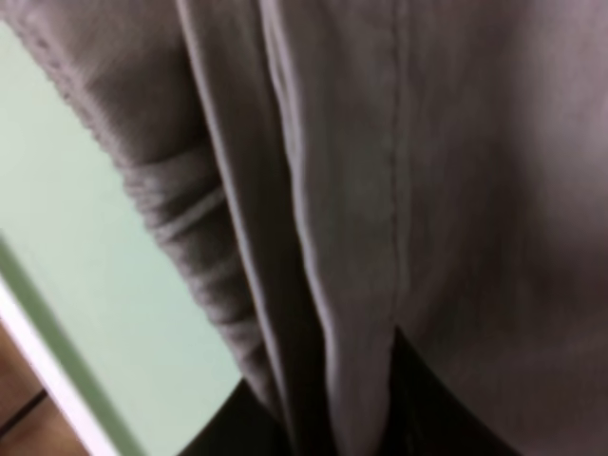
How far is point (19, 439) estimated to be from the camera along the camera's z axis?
159.7 cm

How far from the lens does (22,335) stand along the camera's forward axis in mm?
329

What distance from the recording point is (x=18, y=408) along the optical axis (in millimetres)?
1552

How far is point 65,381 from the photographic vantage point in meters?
0.327

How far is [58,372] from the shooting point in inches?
12.84

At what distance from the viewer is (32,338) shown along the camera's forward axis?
325 millimetres

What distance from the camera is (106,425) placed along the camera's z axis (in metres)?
0.325
